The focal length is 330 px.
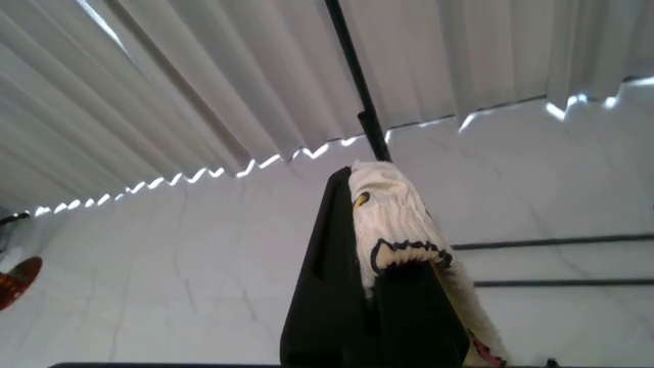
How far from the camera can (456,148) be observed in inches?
57.48

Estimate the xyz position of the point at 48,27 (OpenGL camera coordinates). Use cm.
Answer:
(-113.5, 66.7, -135.5)

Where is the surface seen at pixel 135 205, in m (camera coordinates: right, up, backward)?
(-1.197, -0.120, -2.109)

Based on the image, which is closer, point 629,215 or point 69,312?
point 629,215

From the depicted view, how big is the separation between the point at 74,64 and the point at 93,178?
91.9cm

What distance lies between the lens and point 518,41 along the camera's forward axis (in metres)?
1.208

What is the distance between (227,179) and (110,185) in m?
0.928

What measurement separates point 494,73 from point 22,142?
8.332ft

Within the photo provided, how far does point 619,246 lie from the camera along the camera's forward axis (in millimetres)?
1002

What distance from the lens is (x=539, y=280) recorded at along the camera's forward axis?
103.5cm

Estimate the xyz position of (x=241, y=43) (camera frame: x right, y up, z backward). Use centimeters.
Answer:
(-32.1, 57.7, -131.5)

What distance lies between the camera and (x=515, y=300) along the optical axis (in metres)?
1.032

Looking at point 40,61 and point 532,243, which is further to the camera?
point 40,61

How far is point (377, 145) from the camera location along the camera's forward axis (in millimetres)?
695

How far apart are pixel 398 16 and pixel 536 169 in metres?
0.782

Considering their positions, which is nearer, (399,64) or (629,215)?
(629,215)

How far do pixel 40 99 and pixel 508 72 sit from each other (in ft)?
7.285

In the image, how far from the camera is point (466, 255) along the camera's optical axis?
1.176 meters

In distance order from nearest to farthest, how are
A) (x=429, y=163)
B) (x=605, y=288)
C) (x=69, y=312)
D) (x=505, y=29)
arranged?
(x=605, y=288) → (x=505, y=29) → (x=429, y=163) → (x=69, y=312)

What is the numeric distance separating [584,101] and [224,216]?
1726mm

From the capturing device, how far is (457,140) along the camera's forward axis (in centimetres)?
147.7

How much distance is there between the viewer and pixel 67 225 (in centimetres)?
229.5

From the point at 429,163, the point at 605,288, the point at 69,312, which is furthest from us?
the point at 69,312
